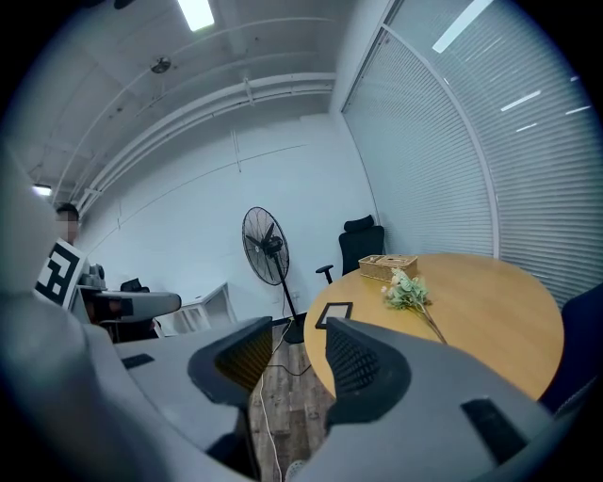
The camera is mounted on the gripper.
- I want to know how far the surface at (171, 213) is from the camera.
1: 1.49 meters
2: 1.01 meters
- 1
- If you stretched a string from the surface at (222, 155) straight to the surface at (323, 301), how long would it be?
1: 1.96 meters
2: 2.88 meters
- 1
- Which is nearer in depth, the surface at (323, 301) or the surface at (256, 268)?
1: the surface at (256, 268)
2: the surface at (323, 301)
- 2
- Work out how far the surface at (225, 303) is from the camera's viewpoint.
1: 1.03 meters
2: 2.39 meters
3: 1.57 meters
- 3
- Tell me the distance between the camera and the surface at (222, 155).
1: 0.51 meters
2: 1.49 meters
3: 0.87 meters
4: 2.53 meters
- 2
- Give an estimate of the distance between the surface at (256, 268) and the surface at (208, 237).
1: 1.48 meters
2: 0.37 meters
3: 0.74 meters
- 3
- Compute the depth of the surface at (208, 237) in camera coordinates.
1: 0.80 meters
2: 1.54 meters
3: 0.42 meters
- 2
- Please report the distance between the lens and the surface at (276, 360).
1: 1.09 meters
2: 1.87 meters
3: 3.19 meters
- 1
